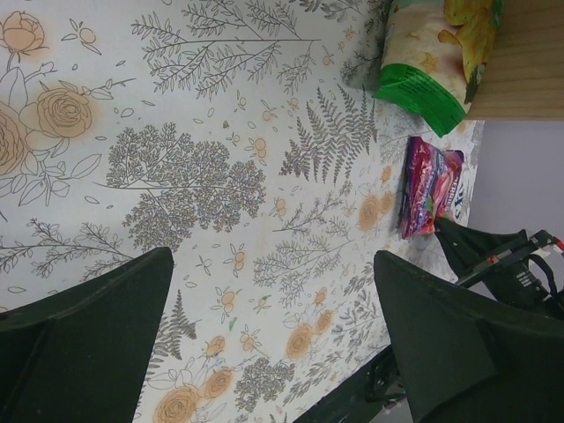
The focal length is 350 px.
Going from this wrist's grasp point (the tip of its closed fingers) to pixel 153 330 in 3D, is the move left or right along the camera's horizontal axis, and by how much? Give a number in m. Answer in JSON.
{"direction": "left", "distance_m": 0.044}

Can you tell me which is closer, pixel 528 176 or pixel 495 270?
pixel 495 270

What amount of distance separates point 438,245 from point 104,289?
0.611m

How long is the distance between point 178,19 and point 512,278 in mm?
481

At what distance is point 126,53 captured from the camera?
202 mm

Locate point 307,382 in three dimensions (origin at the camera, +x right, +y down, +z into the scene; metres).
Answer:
(0.038, 0.198, 0.407)

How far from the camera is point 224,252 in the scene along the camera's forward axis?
0.928 ft

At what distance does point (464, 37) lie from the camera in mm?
330

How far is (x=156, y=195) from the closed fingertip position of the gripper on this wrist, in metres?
0.119

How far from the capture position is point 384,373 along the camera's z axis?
54.8cm

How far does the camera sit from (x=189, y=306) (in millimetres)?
271

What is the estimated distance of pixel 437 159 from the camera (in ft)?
1.498

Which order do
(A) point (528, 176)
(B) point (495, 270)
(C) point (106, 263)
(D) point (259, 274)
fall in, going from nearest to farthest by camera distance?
(C) point (106, 263) < (D) point (259, 274) < (B) point (495, 270) < (A) point (528, 176)

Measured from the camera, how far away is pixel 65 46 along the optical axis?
0.594 ft

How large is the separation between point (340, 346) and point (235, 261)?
0.232m

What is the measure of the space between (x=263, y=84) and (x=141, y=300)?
0.209 metres

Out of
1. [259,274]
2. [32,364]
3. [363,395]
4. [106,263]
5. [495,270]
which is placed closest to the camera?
[32,364]

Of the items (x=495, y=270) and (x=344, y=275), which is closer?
(x=344, y=275)

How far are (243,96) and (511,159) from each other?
2.013 feet

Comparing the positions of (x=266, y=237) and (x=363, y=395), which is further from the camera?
(x=363, y=395)

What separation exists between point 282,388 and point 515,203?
0.579 m

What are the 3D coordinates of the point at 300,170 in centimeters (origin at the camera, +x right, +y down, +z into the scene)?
(2.4, -4.1, 32.4)

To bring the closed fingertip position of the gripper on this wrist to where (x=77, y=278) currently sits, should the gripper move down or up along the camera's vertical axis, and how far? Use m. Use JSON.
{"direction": "down", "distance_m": 0.021}

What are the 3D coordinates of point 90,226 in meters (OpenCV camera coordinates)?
(-0.112, 0.007, 0.208)

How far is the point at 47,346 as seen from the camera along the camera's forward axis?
6.8cm

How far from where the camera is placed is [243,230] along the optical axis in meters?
0.292

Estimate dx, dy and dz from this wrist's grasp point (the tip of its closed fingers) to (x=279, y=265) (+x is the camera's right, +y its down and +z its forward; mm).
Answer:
(6, 31, 182)
